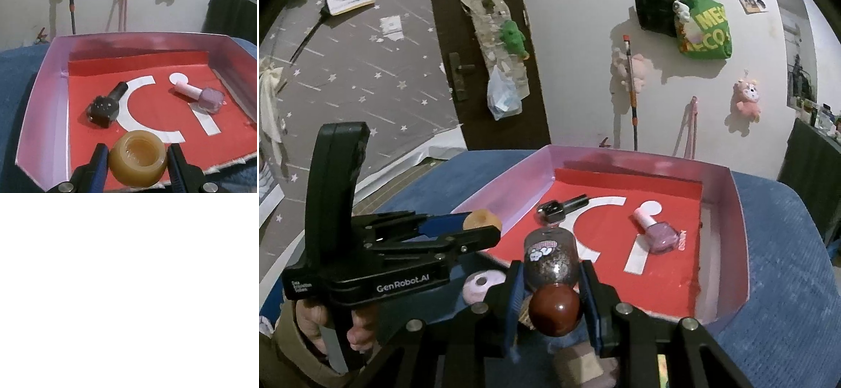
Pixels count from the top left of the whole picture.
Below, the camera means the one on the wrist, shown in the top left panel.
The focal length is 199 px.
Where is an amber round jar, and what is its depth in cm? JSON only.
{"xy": [138, 159], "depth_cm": 11.2}
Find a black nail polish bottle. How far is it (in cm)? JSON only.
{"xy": [106, 105], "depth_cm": 24.5}
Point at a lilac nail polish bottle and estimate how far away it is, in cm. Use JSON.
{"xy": [203, 96], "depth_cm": 27.5}
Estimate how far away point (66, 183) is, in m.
0.079
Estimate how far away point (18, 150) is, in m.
0.127
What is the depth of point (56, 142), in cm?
21.5
